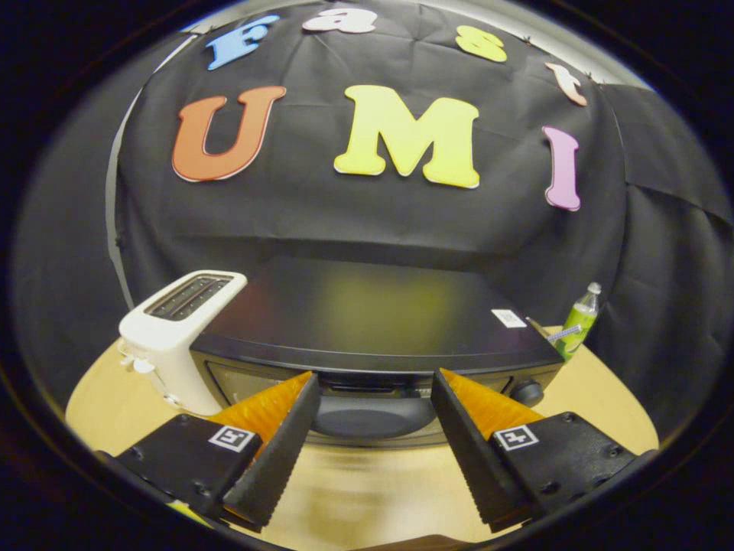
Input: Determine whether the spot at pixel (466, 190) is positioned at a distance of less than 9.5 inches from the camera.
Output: No
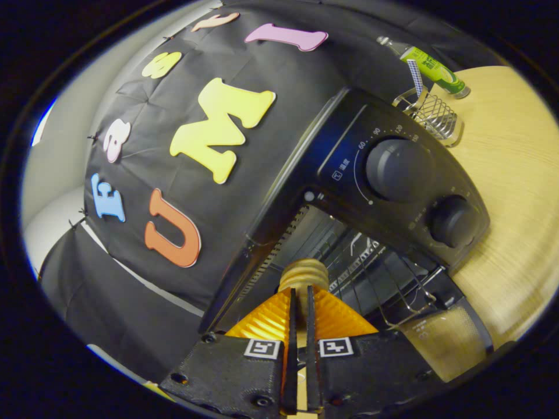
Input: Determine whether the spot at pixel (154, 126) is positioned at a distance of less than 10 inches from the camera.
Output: No
